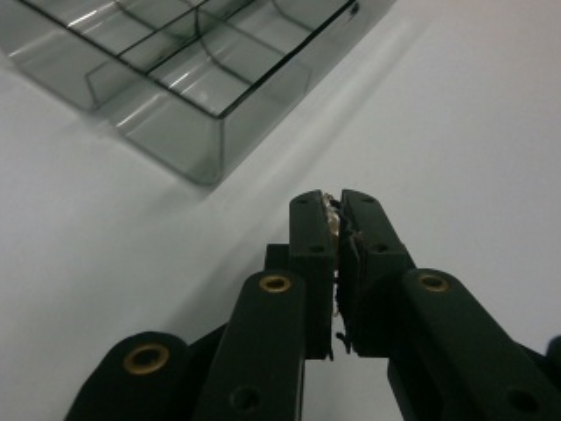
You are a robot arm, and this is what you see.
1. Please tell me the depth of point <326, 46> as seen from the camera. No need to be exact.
I'd say 17 cm.
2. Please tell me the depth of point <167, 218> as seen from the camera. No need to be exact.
I'd say 14 cm.
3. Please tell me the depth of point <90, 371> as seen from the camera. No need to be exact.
I'd say 12 cm.
